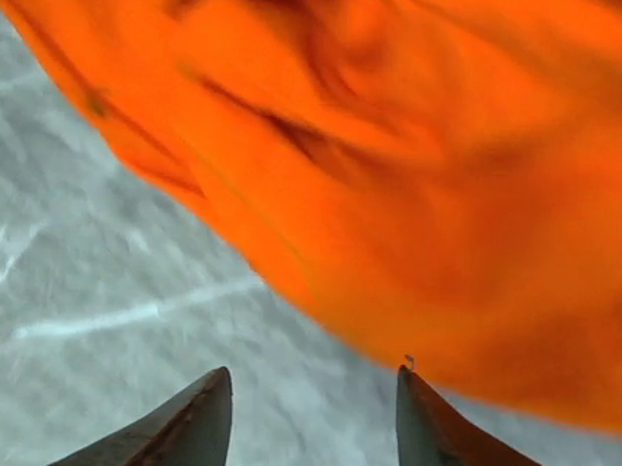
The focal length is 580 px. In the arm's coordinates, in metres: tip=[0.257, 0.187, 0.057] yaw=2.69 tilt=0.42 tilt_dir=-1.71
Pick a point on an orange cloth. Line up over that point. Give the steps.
Orange cloth: at (506, 172)
Going straight down, the gripper lands at: (332, 317)
Error right in the image ≈ 0.049 m
Error up in the image ≈ 0.046 m
Image right, in the arm's axes = (cos(yaw), sin(yaw)) = (cos(2.69), sin(2.69)) = (-0.900, 0.436)
Image up, in the arm's axes = (-sin(yaw), cos(yaw)) = (-0.436, -0.900)
Move = error right × image right + error up × image up = 0.049 × (-0.900, 0.436) + 0.046 × (-0.436, -0.900) = (-0.064, -0.020) m
Goal = tip + move = (0.257, 0.187) + (-0.064, -0.020) = (0.193, 0.167) m
Length of the move = √((-0.064)² + (-0.020)²) = 0.067 m
Lined up to begin with (within 0.02 m)? 0.067 ≥ 0.02, so no
